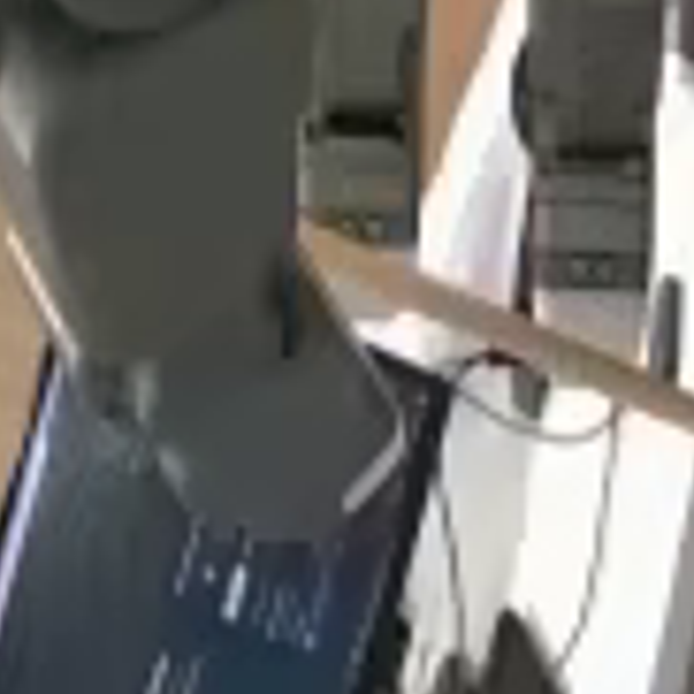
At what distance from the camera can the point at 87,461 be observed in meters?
0.902

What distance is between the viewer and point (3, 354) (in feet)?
8.278

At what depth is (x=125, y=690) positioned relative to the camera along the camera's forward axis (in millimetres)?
889

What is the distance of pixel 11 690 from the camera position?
0.901 m

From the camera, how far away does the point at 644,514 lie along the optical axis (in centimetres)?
58.6

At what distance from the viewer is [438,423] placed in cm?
86.9

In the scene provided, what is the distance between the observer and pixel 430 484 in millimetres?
869

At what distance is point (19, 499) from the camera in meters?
0.908

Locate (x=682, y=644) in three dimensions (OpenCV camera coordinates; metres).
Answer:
(0.171, 0.115, 0.517)

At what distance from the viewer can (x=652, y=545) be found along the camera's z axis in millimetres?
560
